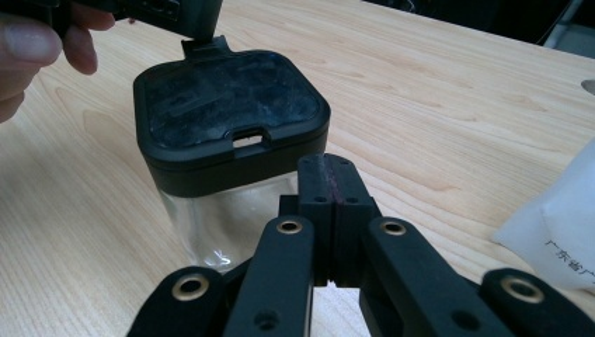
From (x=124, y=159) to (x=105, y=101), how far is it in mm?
91

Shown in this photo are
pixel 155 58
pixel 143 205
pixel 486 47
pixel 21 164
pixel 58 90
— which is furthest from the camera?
pixel 486 47

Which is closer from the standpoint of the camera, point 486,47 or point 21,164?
point 21,164

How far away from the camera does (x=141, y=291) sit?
0.505 feet

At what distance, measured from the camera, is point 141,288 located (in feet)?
0.51

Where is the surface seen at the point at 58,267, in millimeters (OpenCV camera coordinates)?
(-128, 53, 162)

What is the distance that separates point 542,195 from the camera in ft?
0.50

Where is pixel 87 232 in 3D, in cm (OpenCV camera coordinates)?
(-12.3, 3.8, 17.8)

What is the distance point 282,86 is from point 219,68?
0.03 meters

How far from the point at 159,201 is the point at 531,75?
0.40 meters

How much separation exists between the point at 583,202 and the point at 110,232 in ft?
0.80

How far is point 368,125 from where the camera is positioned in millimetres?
260

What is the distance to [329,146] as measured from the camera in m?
0.24

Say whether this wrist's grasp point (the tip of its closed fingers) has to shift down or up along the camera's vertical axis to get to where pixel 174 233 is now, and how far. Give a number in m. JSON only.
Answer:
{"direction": "down", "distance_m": 0.032}

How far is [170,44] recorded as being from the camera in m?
0.37

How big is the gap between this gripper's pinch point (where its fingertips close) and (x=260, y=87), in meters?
0.05

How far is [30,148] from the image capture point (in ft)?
0.76

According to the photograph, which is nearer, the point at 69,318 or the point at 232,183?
the point at 232,183

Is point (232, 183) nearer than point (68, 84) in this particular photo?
Yes

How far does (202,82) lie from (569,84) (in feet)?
1.25

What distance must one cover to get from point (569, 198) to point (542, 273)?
0.156ft

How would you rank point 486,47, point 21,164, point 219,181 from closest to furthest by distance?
point 219,181
point 21,164
point 486,47

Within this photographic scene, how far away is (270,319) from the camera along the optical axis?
1.84 inches

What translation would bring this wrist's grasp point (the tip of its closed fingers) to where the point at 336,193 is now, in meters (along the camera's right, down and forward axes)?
(0.000, -0.001, -0.040)

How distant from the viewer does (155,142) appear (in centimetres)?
10.4

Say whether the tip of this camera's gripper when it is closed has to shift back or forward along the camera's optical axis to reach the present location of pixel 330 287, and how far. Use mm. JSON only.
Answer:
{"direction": "forward", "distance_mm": 45}

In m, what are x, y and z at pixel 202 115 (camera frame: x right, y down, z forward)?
(-0.035, -0.020, 0.113)
